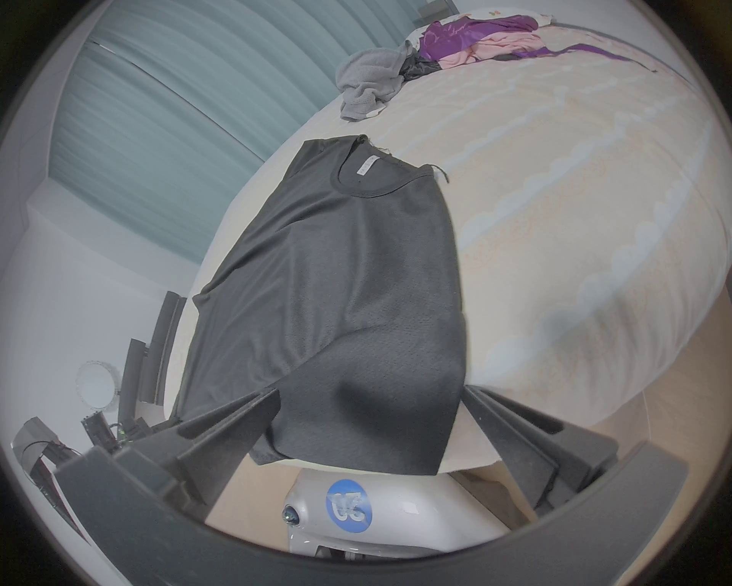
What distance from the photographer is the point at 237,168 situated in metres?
1.282

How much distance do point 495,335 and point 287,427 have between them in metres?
0.152

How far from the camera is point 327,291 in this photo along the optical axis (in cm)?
15.8

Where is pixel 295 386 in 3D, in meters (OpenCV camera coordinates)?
(-0.052, 0.069, 0.132)

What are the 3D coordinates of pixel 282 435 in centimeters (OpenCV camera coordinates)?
(-6.3, 10.9, 12.3)

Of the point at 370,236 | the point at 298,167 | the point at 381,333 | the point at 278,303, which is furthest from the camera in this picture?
the point at 298,167

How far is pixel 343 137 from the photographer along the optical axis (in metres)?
0.293

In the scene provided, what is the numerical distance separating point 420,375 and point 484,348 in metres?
0.036

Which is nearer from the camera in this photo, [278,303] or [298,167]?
[278,303]

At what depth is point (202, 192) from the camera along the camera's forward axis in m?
1.348

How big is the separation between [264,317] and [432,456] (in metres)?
0.192

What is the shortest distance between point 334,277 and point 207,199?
209.2cm

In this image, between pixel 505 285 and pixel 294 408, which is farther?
pixel 294 408

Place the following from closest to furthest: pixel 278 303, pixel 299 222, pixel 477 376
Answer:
pixel 477 376, pixel 278 303, pixel 299 222

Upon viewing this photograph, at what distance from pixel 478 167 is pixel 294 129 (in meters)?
1.625

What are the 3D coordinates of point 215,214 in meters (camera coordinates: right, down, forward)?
(-1.479, -0.767, 1.570)

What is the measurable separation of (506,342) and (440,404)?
4.5 centimetres

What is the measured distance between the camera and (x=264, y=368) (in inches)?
6.47

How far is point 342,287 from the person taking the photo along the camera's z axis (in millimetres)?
149

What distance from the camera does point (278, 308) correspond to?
0.622 ft

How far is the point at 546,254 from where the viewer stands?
8.4 cm

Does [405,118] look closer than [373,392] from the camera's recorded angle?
No

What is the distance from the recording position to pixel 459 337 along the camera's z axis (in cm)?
9.4
